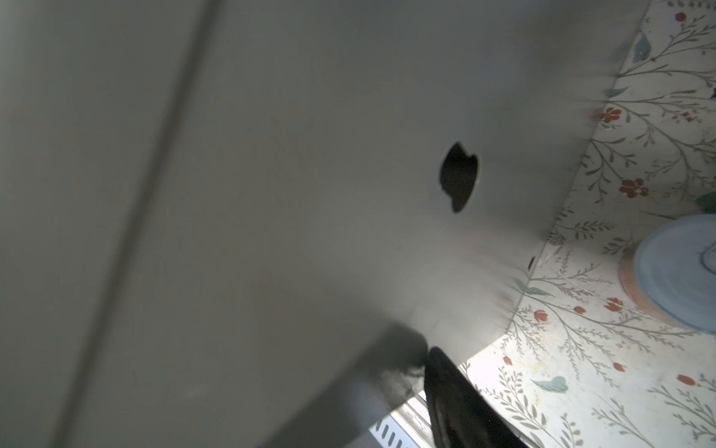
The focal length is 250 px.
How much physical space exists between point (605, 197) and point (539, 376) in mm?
180

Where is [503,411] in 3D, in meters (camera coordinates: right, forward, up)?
(0.168, 0.265, -0.191)

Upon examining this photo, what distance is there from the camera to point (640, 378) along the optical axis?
0.700 feet

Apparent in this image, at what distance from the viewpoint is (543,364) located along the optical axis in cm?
25.3

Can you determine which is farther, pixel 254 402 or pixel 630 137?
pixel 630 137

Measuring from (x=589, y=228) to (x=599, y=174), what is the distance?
2.10 inches

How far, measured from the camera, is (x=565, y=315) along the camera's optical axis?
9.83 inches

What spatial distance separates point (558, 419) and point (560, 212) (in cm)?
18.9

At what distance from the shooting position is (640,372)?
21.4 cm

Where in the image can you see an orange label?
(629, 278)

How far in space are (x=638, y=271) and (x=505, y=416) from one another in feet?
0.60

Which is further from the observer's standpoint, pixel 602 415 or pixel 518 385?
pixel 518 385

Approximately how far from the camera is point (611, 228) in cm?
24.2

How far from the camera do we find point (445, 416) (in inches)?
3.13

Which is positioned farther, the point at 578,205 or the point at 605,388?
the point at 578,205

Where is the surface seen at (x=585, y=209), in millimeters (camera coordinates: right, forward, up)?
(246, 256, 8)

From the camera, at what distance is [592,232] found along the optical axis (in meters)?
0.25

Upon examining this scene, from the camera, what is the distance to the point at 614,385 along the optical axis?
221 millimetres
